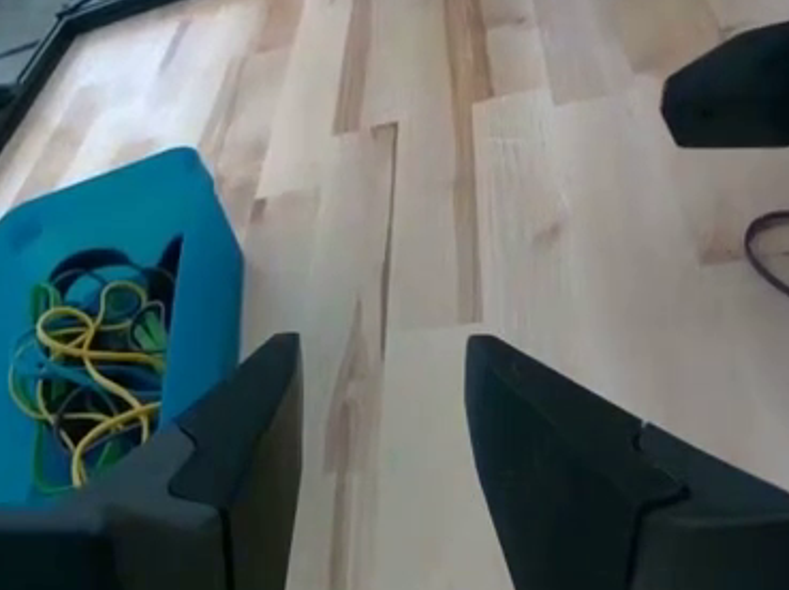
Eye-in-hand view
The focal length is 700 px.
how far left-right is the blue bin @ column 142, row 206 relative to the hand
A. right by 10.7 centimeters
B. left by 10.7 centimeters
B
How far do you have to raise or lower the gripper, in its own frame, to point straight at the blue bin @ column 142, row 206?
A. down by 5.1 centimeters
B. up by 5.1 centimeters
A
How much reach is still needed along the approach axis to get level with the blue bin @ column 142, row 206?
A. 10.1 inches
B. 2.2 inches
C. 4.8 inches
A
